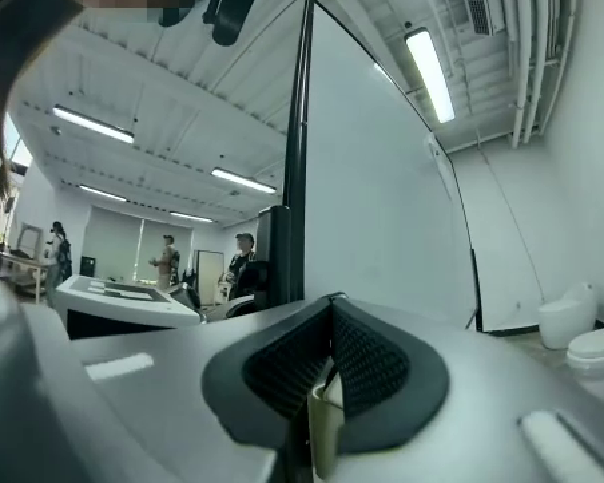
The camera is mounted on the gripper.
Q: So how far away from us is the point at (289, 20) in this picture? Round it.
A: 0.9 metres
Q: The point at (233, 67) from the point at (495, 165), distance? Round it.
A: 3.2 metres
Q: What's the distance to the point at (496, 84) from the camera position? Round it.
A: 1.1 metres
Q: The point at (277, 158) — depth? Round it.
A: 2.9 metres
